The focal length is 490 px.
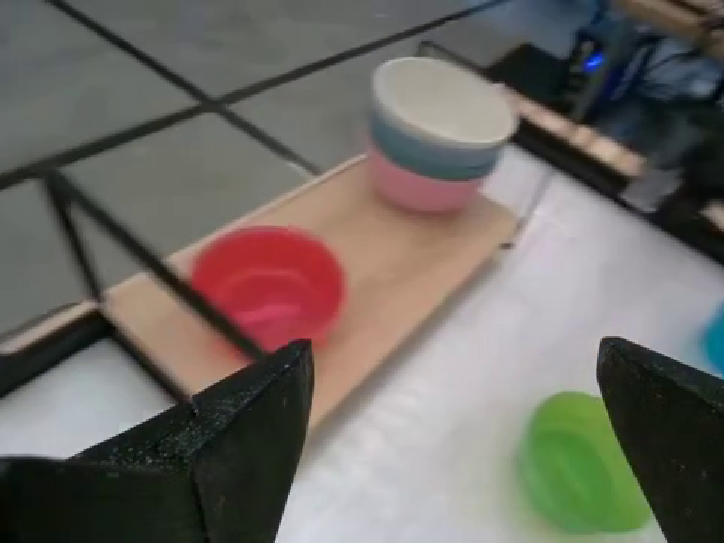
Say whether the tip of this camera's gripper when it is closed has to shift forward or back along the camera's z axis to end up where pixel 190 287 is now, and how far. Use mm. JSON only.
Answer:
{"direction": "forward", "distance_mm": 162}

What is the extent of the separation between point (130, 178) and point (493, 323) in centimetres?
160.5

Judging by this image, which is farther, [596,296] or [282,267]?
[596,296]

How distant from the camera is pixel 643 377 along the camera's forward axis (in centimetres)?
8.3

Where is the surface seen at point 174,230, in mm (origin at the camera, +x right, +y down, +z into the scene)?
(-604, -134, 1656)

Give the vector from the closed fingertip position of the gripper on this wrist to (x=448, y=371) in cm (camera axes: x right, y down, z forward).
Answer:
(6.5, 7.9, 37.0)

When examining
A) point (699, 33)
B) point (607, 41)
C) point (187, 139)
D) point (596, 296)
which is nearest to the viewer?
point (596, 296)

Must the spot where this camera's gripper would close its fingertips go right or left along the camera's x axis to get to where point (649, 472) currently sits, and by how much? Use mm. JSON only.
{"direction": "right", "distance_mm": 30}

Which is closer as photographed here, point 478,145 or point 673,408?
point 673,408

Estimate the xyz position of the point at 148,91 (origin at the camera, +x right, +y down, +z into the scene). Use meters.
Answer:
(-0.882, -0.751, 2.133)

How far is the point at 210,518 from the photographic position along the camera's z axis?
6.6 centimetres

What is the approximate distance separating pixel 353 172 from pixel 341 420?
0.287m

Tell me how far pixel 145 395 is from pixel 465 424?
27.4cm

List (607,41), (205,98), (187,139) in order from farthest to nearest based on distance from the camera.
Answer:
(607,41) → (205,98) → (187,139)

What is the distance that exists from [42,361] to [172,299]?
10.6cm

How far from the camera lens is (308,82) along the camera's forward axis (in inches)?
95.07

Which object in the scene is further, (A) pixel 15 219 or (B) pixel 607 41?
(B) pixel 607 41

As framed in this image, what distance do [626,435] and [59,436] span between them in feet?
1.356

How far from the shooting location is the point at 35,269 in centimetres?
147.6

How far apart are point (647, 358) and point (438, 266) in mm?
420

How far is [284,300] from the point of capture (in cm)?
43.6

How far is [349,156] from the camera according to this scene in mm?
2086

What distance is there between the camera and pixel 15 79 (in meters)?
2.025

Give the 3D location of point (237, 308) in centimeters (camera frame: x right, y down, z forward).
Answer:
(-10.3, 3.1, 42.3)

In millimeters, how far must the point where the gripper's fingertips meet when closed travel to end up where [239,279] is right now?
352

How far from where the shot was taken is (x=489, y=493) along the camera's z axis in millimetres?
402

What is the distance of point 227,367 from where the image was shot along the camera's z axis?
0.387 metres
